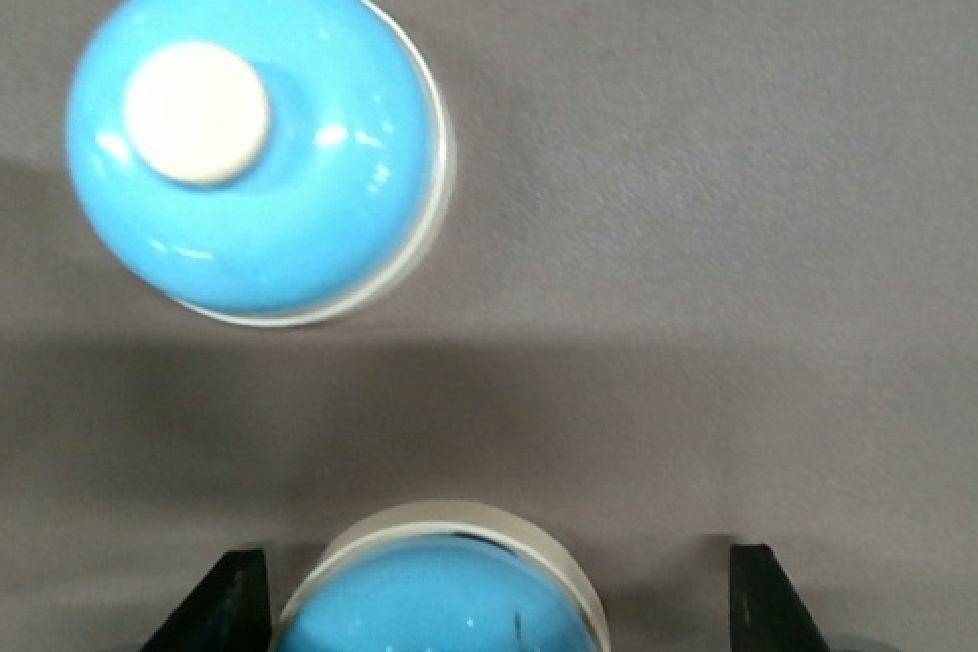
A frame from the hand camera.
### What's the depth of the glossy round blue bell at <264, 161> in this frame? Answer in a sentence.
From the lens, the glossy round blue bell at <264, 161> is about 112 mm away.

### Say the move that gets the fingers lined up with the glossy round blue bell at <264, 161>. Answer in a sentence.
In the wrist camera view, aligning the jaws with the glossy round blue bell at <264, 161> takes a move of 30 mm to the left and 82 mm up.

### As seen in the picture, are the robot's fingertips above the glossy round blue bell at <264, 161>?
No.

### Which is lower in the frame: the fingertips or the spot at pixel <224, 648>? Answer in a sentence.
The spot at pixel <224, 648> is lower in the frame.

